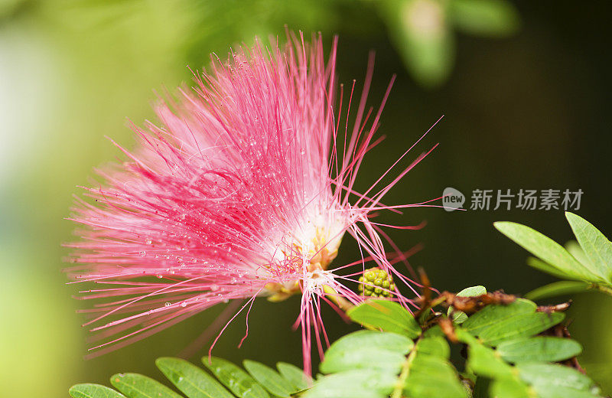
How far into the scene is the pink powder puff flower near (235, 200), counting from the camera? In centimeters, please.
roughly 9.5 centimeters
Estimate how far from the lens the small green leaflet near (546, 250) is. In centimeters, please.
roughly 8.3 centimeters
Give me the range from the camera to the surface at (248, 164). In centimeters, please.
roughly 9.5 centimeters
